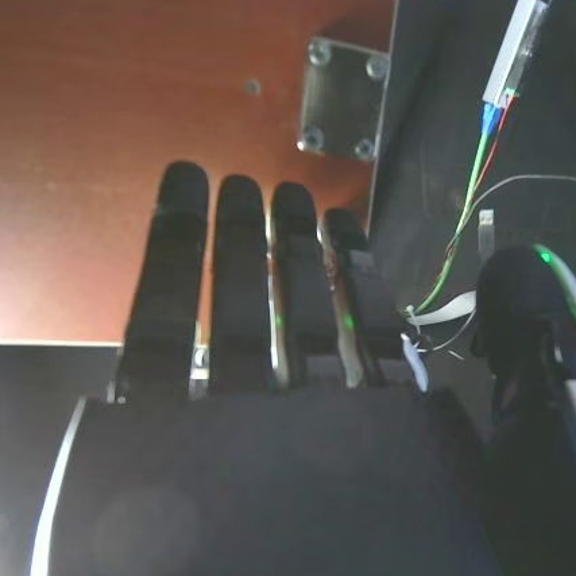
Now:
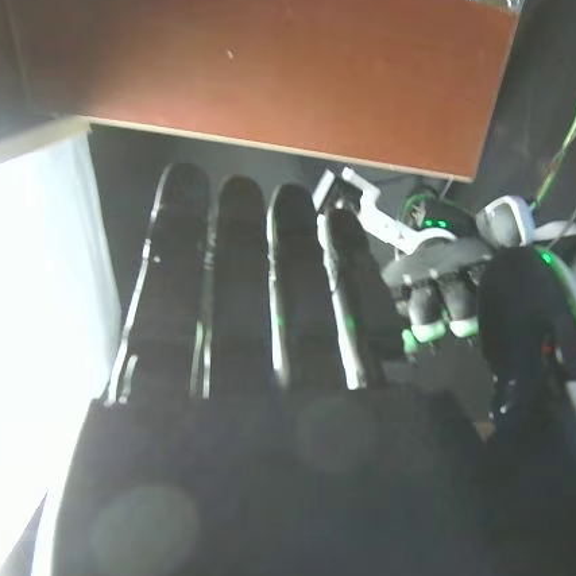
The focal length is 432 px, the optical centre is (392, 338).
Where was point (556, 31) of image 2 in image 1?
[442, 96]
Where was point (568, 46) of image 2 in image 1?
[456, 109]
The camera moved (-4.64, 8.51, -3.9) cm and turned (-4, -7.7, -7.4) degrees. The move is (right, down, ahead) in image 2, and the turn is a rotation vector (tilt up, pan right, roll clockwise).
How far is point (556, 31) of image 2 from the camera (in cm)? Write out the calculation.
Same point in image 1: (442, 96)
Lens distortion: too large to triangulate
Depth by eye: about 73.0 cm
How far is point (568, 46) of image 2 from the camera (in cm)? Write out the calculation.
Same point in image 1: (456, 109)
Lens distortion: too large to triangulate
Depth by eye: about 74.8 cm
